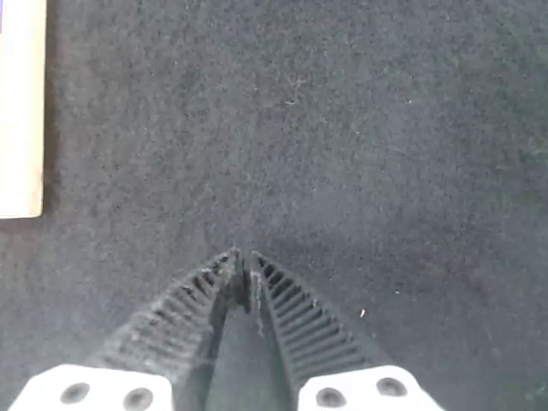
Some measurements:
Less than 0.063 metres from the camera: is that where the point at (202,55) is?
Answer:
No
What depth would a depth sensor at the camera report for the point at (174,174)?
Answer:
0.155 metres
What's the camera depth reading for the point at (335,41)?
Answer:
0.157 metres
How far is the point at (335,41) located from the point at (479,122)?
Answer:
0.067 metres
